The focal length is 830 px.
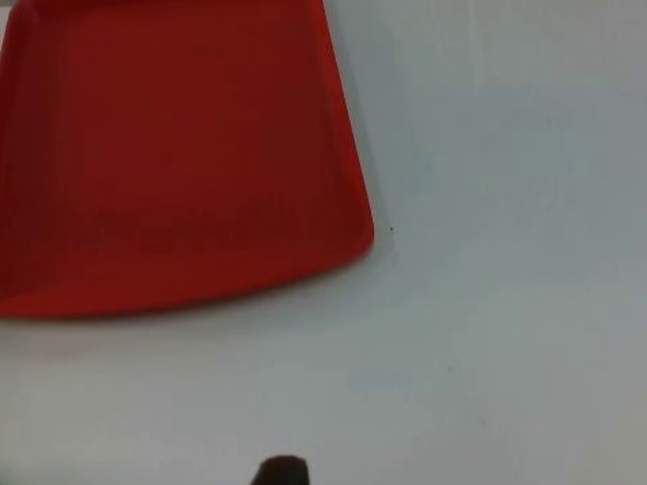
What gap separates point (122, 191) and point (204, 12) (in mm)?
213

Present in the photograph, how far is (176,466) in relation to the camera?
0.427m

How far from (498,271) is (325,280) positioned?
104 mm

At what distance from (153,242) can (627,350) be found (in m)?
0.293

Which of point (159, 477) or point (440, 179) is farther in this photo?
point (440, 179)

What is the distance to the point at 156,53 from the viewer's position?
67.5 cm

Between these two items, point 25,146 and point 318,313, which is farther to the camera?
point 25,146

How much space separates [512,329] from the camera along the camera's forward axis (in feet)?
1.529

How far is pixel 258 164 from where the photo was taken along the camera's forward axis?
0.577 metres

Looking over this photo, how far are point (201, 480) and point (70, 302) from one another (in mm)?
140

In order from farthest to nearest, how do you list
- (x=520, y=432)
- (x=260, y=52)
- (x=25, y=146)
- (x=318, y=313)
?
1. (x=260, y=52)
2. (x=25, y=146)
3. (x=318, y=313)
4. (x=520, y=432)

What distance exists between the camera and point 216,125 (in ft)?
2.002

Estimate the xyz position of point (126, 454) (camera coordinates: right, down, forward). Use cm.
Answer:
(-10.3, 11.1, 43.5)

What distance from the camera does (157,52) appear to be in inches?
26.63

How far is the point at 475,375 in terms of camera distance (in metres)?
0.448

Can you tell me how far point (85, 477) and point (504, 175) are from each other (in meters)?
0.318

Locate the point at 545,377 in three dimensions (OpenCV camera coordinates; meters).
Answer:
(0.120, 0.073, 0.444)

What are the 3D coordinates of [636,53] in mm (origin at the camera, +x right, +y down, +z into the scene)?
(233, -140, 627)

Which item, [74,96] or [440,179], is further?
[74,96]

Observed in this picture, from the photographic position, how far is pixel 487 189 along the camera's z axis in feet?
1.784

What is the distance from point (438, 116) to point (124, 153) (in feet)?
0.734

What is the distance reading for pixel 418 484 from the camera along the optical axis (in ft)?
1.340

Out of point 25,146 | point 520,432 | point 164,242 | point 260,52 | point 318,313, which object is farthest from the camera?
point 260,52
